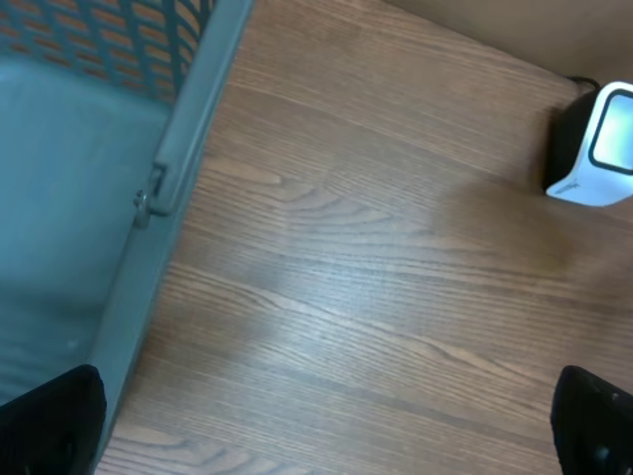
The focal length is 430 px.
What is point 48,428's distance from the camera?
75 millimetres

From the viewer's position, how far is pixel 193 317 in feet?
1.444

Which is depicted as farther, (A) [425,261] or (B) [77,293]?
(A) [425,261]

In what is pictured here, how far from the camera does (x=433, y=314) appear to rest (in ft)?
1.585

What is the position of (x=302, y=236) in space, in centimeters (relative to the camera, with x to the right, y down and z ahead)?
(-1.5, -0.1, 47.0)

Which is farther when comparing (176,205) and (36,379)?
(36,379)

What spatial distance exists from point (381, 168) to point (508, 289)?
0.681ft

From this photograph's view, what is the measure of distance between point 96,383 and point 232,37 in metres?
0.158

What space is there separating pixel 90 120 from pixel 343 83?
277mm

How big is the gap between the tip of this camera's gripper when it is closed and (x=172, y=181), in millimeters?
120

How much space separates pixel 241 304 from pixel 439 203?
0.833 feet

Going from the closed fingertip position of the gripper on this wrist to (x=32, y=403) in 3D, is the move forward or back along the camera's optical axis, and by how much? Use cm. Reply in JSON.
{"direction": "back", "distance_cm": 2.2}

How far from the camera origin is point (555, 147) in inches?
20.57

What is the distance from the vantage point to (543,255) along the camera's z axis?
1.695 feet

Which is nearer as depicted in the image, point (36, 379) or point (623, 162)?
point (36, 379)

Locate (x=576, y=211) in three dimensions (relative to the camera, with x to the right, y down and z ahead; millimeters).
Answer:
(328, -32, 532)

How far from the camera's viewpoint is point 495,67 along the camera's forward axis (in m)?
0.540

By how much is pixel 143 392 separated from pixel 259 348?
120 millimetres

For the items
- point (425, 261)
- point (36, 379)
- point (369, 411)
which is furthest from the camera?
point (425, 261)

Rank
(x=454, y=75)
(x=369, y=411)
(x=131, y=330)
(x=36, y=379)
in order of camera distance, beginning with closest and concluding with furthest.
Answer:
1. (x=131, y=330)
2. (x=36, y=379)
3. (x=369, y=411)
4. (x=454, y=75)

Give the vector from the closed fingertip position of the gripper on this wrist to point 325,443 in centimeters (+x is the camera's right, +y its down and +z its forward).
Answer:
(0.9, 18.2, 35.0)

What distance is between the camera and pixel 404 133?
507mm

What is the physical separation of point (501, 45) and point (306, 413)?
50.8 centimetres

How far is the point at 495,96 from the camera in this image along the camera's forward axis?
1.752ft

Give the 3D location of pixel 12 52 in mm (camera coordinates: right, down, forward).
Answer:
(-292, -178, 411)

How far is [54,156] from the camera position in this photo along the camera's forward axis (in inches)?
16.67

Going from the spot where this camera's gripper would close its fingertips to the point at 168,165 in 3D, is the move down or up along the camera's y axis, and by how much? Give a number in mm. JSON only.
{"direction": "up", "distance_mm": 64}
